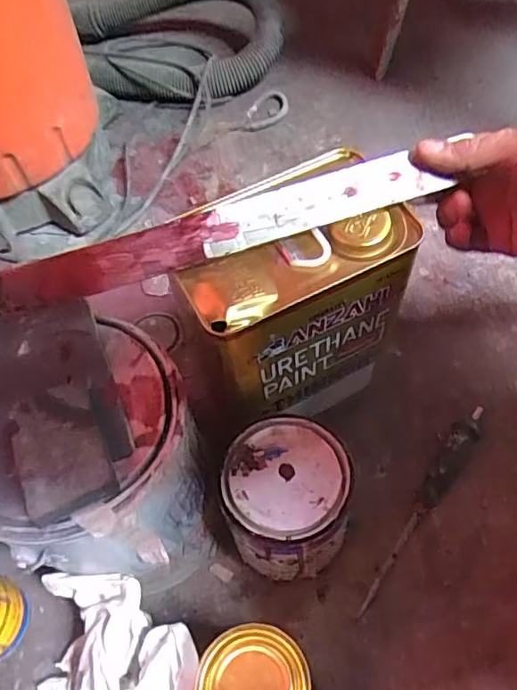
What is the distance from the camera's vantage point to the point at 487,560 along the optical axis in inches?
18.85

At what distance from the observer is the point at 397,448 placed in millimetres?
544

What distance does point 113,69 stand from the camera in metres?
0.812

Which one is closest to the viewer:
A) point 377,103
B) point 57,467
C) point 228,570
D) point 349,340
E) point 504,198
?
point 57,467

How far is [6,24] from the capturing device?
1.858ft

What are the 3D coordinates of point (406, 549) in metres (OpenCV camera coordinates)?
(0.134, 0.185, 0.486)

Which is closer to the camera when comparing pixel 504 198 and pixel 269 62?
pixel 504 198

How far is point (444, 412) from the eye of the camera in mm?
564

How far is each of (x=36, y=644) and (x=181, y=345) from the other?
31.7cm

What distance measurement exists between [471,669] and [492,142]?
1.340ft

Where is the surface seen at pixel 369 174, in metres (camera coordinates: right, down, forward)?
(0.076, -0.115, 0.381)

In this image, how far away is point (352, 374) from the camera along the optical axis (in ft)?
1.633

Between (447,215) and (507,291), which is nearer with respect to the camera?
(447,215)

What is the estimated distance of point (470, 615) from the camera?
0.458 metres

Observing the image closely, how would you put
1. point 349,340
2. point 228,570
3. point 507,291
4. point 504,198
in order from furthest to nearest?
point 507,291 > point 228,570 > point 349,340 > point 504,198

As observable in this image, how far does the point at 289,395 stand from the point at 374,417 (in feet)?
0.472

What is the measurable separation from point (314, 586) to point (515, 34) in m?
0.819

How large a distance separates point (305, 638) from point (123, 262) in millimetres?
341

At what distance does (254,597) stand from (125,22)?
31.47 inches

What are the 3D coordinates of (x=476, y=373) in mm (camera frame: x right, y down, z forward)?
(234, 30, 584)

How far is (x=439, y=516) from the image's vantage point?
0.498 metres

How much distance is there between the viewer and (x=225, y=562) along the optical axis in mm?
502
